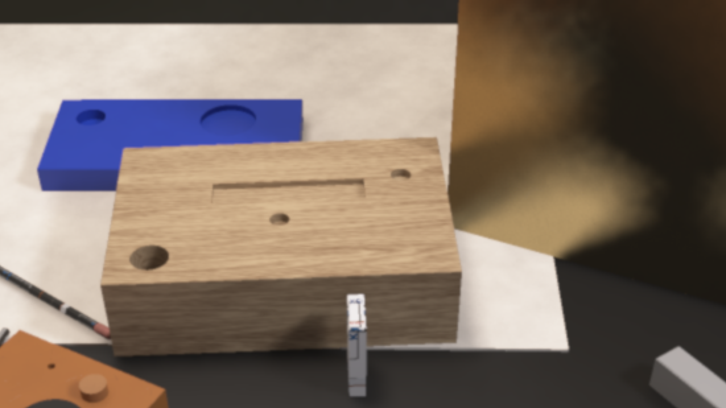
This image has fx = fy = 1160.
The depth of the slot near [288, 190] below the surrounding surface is 5 millimetres.
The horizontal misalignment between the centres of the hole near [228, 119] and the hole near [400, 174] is 182 millimetres.
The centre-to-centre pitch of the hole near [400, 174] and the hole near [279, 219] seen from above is 92 millimetres.
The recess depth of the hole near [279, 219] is 7 millimetres.
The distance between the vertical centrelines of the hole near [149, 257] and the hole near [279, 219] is 86 millimetres.
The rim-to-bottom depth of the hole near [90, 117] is 9 millimetres.
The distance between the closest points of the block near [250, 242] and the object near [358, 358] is 12 millimetres.
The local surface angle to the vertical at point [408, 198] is 90°.
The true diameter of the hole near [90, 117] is 23 millimetres.
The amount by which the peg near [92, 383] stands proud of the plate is 7 millimetres.
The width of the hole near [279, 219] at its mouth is 13 millimetres.
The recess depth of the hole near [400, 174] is 6 millimetres.
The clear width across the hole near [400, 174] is 14 millimetres.
